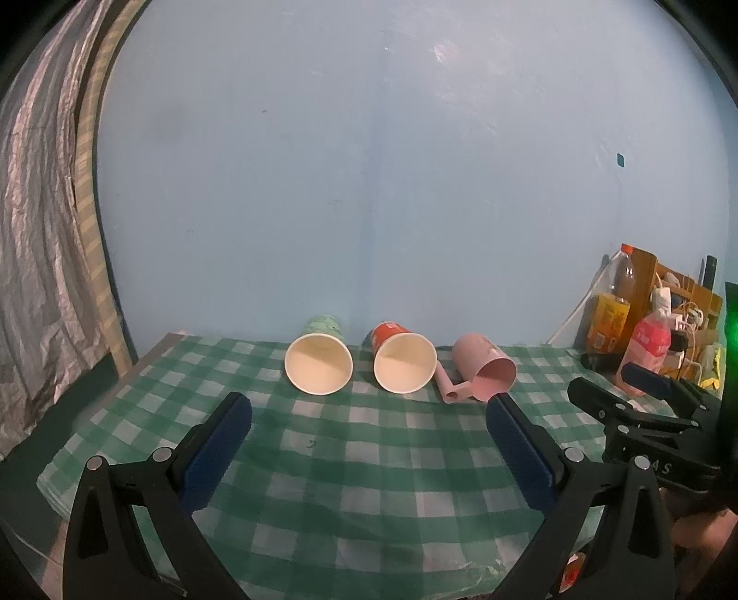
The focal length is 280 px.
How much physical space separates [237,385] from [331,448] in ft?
0.552

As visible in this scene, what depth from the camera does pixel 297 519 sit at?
19.2 centimetres

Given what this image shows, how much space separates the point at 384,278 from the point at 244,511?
390 mm

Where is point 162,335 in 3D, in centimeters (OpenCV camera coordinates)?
(-42.4, 5.0, 47.4)

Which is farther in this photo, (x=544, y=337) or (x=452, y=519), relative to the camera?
(x=544, y=337)

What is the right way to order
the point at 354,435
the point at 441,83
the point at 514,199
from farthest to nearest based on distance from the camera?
1. the point at 514,199
2. the point at 441,83
3. the point at 354,435

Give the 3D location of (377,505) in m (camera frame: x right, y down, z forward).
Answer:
(0.010, 0.179, 0.217)

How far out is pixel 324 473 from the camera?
9.72 inches

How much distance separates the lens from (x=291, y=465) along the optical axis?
251 millimetres

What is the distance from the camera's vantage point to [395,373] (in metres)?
0.403

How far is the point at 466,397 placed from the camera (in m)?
0.368

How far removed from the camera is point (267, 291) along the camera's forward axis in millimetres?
461

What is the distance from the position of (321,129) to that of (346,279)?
0.252 metres

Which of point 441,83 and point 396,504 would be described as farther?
point 441,83

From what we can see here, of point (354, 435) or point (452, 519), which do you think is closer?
point (452, 519)

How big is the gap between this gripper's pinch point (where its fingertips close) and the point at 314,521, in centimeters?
16.6

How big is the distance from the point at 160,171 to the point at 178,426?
42.4 cm

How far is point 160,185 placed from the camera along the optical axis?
0.370 m

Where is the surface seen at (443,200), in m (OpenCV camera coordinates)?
(0.125, -0.181, 0.425)

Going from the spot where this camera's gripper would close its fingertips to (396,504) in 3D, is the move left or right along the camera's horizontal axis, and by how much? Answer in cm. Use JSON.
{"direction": "right", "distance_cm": 2.8}

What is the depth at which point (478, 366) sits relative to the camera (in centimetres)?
36.2

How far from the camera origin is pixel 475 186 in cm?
41.8

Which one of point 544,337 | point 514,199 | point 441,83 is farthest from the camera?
point 544,337

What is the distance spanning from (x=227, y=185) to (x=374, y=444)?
435 millimetres

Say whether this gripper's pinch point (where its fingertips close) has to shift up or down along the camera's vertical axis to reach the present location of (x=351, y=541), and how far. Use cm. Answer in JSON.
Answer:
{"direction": "down", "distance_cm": 15.7}

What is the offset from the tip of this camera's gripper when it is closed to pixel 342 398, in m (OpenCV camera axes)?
(-0.032, 0.082, 0.236)

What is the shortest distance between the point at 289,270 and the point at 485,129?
16.31 inches
